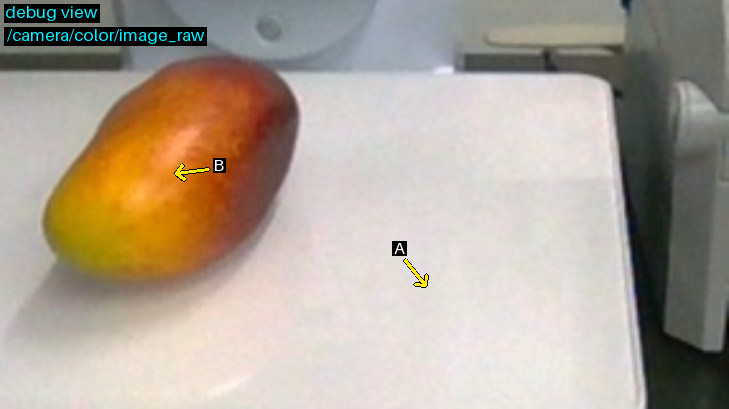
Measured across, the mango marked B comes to 6 cm.
